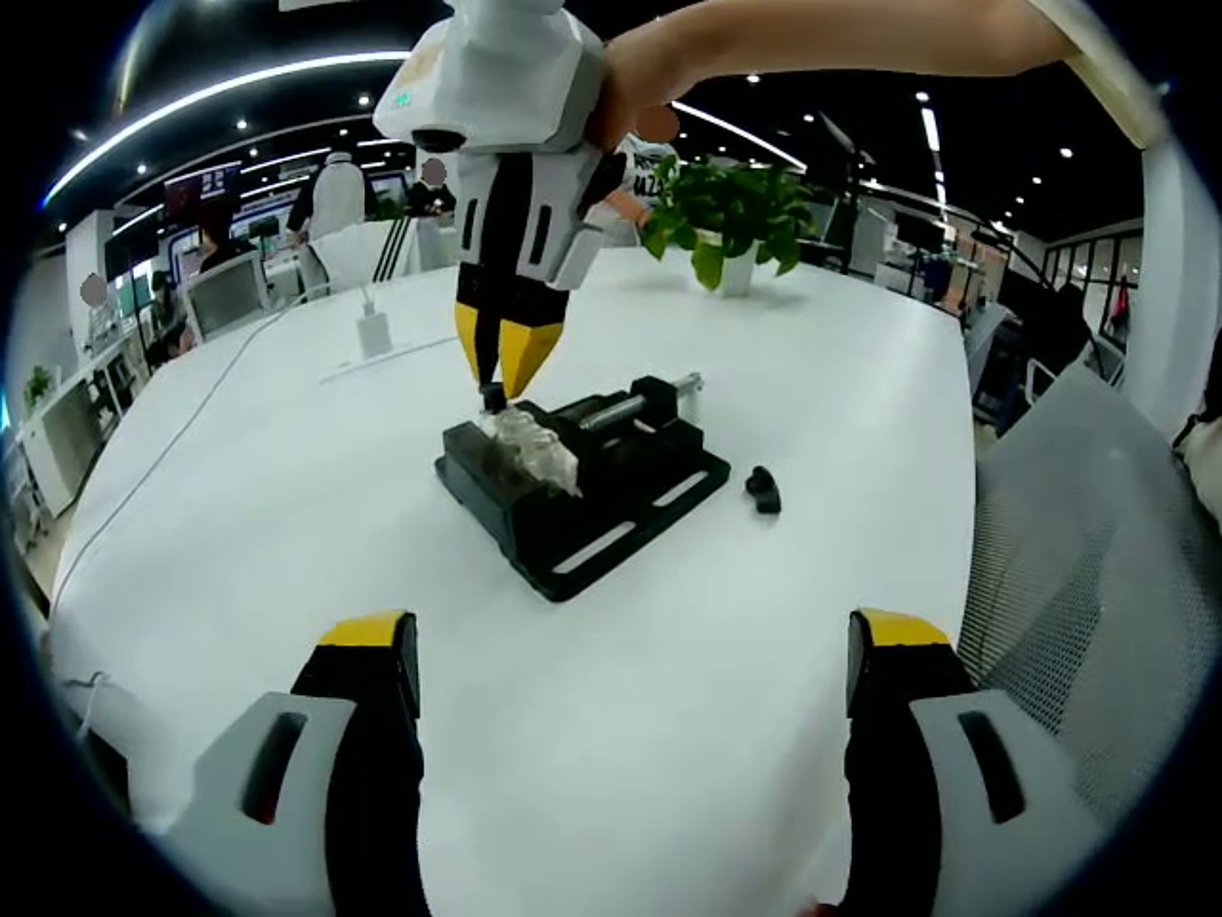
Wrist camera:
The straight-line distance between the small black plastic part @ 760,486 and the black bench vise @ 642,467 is 3 inches.
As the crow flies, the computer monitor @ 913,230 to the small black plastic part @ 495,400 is 218 inches.
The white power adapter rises 2 inches from the tabletop.
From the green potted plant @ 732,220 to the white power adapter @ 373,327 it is 24 inches.
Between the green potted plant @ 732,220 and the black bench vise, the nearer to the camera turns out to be the black bench vise.
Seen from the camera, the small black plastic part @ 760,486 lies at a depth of 10 inches.
